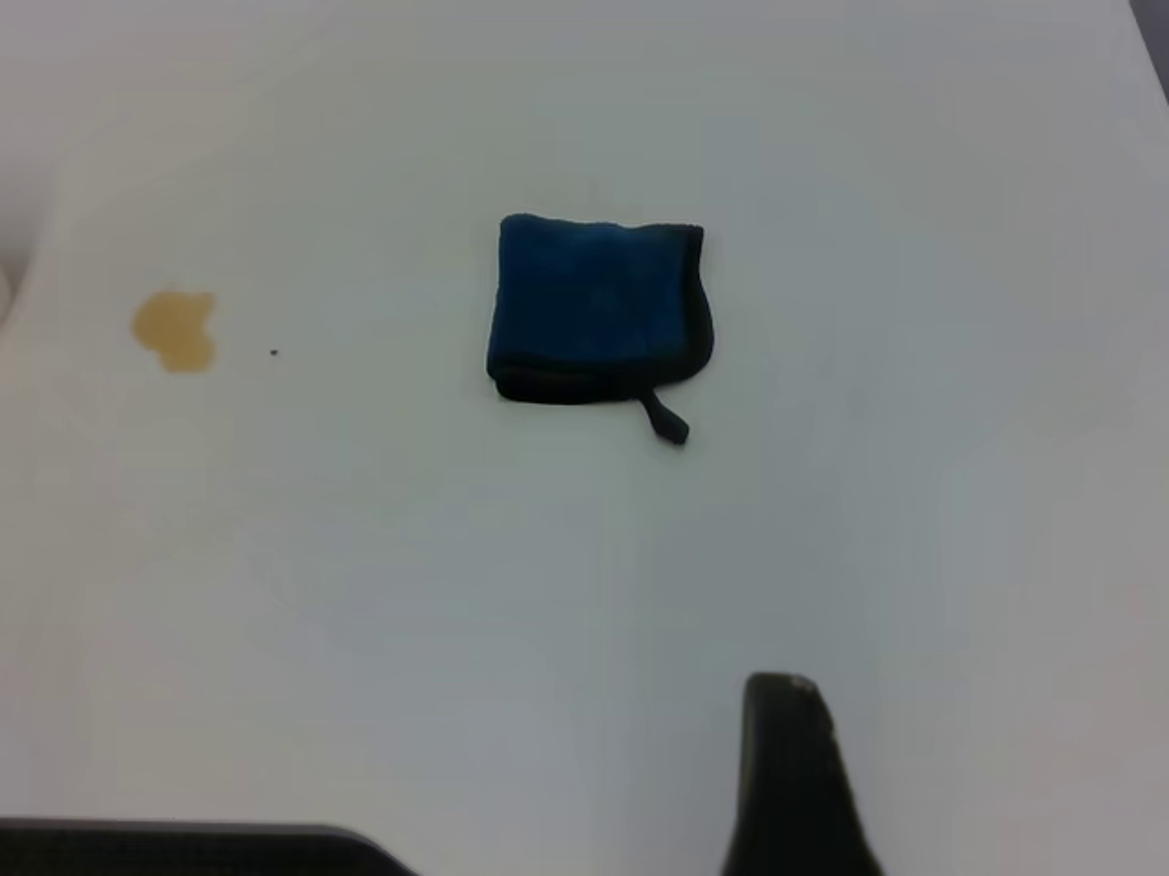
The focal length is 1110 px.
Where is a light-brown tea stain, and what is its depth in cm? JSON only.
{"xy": [176, 331], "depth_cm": 59.8}
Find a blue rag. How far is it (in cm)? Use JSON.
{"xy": [594, 307], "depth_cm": 58.4}
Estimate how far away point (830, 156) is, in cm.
66.5
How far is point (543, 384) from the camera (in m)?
0.569
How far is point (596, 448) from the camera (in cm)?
55.6
